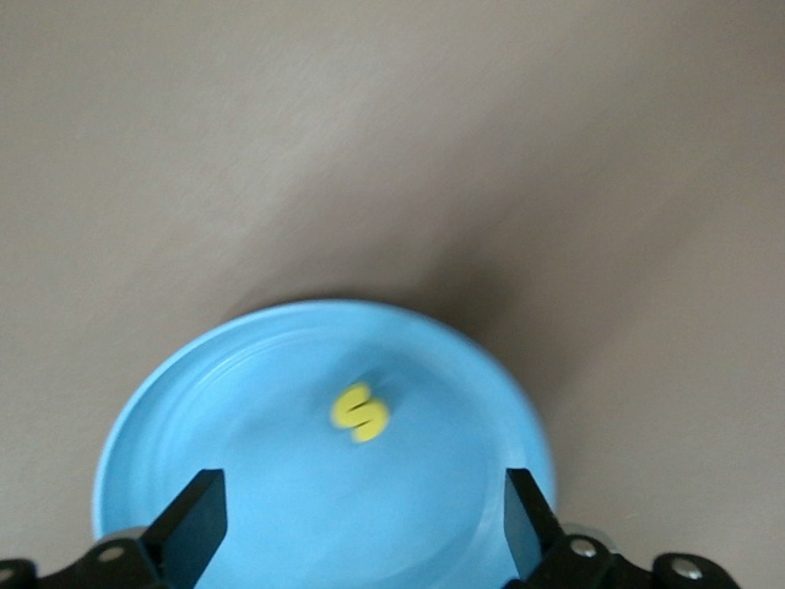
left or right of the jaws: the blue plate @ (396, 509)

Right.

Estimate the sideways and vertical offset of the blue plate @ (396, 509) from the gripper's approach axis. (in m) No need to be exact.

0.01 metres right, 0.04 metres down.

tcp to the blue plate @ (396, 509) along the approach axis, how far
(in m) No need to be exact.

Approx. 0.06 metres.

